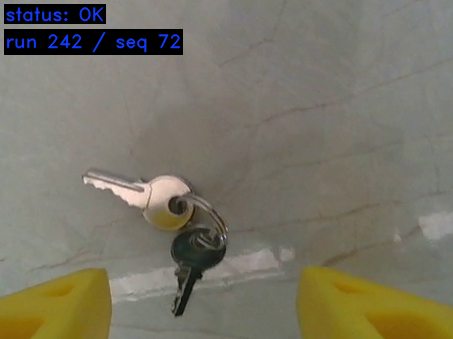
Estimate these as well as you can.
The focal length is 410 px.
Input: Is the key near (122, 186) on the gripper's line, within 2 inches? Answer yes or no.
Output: Yes.
